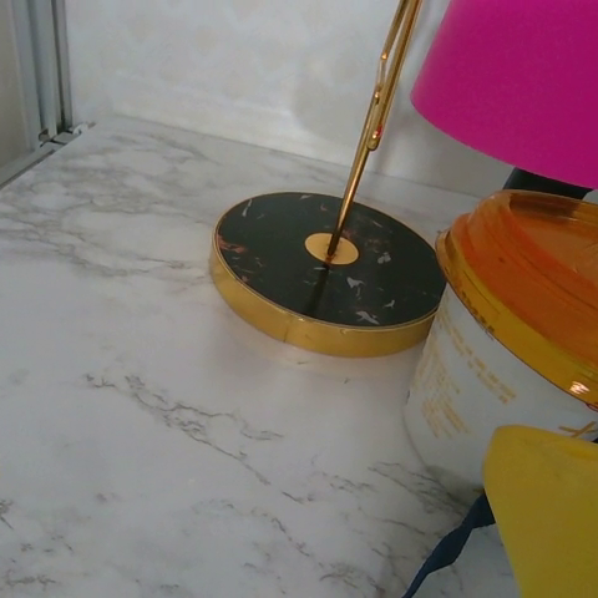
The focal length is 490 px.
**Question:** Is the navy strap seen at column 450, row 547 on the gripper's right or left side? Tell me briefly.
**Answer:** Right, that's it.

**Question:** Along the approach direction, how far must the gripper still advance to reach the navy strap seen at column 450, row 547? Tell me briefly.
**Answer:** Approximately 45 mm.

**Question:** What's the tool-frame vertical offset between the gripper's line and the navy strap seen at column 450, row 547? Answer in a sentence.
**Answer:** Go 99 mm down.

